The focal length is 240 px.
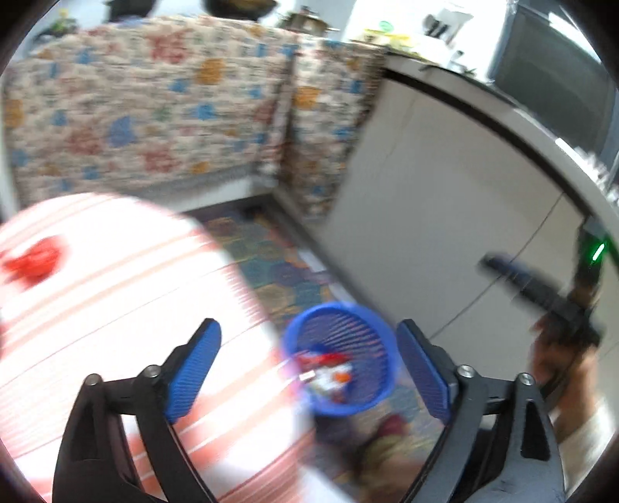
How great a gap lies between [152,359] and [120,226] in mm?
205

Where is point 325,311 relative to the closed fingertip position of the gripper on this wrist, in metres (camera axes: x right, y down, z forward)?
(0.040, 0.084, 0.406)

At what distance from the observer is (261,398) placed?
0.601ft

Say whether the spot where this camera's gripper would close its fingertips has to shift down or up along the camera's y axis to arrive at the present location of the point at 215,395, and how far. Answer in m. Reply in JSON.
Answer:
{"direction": "down", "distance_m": 0.081}

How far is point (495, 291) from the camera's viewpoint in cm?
44.4

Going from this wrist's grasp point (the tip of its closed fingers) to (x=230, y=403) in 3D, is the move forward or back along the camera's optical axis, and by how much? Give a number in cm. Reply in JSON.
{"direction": "forward", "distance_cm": 4.1}

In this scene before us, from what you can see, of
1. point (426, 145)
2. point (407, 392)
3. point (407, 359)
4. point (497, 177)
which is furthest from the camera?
point (407, 392)

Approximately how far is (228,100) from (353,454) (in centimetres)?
111.5

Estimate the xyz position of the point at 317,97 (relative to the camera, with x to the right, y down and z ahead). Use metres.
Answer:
(0.030, -0.495, 0.627)

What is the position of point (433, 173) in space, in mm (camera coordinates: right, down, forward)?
(307, -208, 511)

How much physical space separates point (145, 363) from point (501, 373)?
2.476 feet

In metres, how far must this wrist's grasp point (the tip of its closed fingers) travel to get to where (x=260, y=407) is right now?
0.111

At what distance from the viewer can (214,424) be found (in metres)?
0.154

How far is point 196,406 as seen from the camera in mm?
160

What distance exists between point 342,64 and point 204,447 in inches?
33.36

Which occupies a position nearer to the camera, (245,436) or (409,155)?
(245,436)

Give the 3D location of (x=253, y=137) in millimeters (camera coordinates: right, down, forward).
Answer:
(-196, -438, 781)

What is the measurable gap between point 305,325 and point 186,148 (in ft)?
2.115

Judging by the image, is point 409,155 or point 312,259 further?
point 312,259

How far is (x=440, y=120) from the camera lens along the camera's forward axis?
44.4 centimetres

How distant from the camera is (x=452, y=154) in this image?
0.455 m

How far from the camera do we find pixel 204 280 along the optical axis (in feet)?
0.825

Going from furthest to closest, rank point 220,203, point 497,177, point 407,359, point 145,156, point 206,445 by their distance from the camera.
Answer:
point 220,203 > point 145,156 > point 497,177 > point 206,445 > point 407,359

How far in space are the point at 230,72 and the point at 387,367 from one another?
885 millimetres

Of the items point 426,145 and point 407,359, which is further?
point 426,145

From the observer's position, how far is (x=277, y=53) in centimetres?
56.6

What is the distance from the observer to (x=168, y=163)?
0.642 meters
